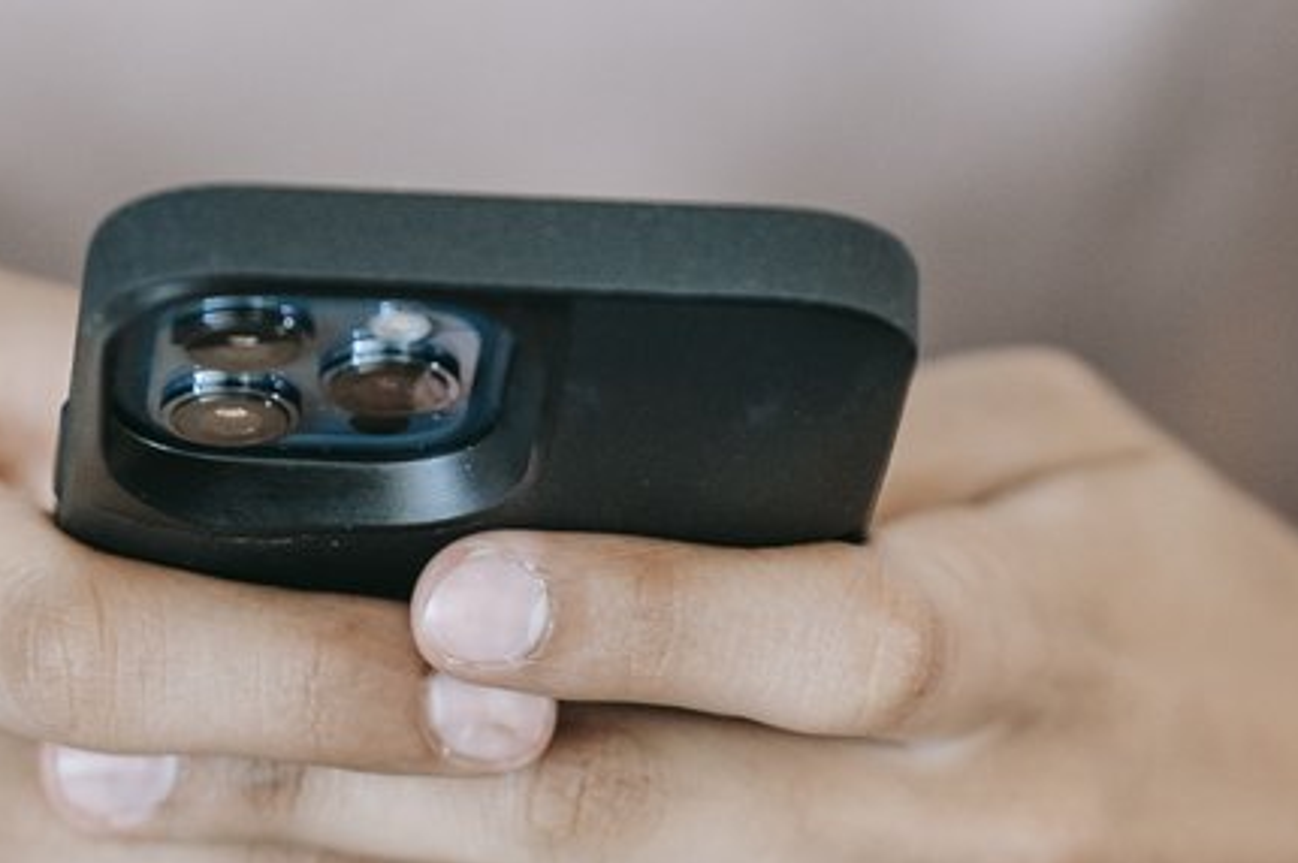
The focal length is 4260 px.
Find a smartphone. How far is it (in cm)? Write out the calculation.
Pixel: (472, 375)
Opposite edges: (73, 393), (913, 357)
Span in the image = sqrt((913 - 73)**2 + (393 - 357)**2) = 841 px
Real span ~ 7.3 cm
Depth = focal length * real span / span in the image = 4260 * 7.3 / 841 = 37.0 cm
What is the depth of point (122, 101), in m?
0.655
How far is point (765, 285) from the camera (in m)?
0.358
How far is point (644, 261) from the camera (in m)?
0.357
